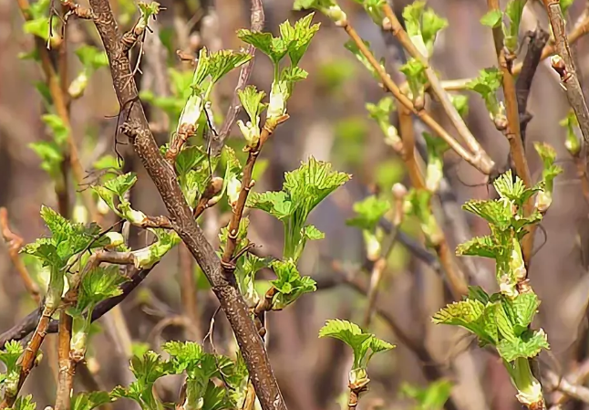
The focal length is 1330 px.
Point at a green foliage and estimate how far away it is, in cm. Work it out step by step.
Position in the image: (298, 200)
Endpoints: (284, 257), (325, 162)
Size in the image = √((325 − 284)² + (257 − 162)²) = 103 px
Real size ≈ 3.8 cm
Depth = focal length × real size ÷ size in the image = 1330 × 3.8 ÷ 103 = 49.1 cm
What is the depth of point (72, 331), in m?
0.52
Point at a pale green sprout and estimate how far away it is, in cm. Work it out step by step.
Position in the image: (357, 346)
Endpoints: (336, 319), (369, 381)
Size in the image = √((369 − 336)² + (381 − 319)²) = 70 px
Real size ≈ 2.6 cm
Depth = focal length × real size ÷ size in the image = 1330 × 2.6 ÷ 70 = 49.4 cm
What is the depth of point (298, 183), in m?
0.48
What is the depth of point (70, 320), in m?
0.52
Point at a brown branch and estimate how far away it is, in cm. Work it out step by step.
Position in the image: (437, 88)
Endpoints: (384, 2), (488, 166)
Size in the image = √((488 − 384)² + (166 − 2)²) = 194 px
Real size ≈ 9.0 cm
Depth = focal length × real size ÷ size in the image = 1330 × 9.0 ÷ 194 = 61.7 cm
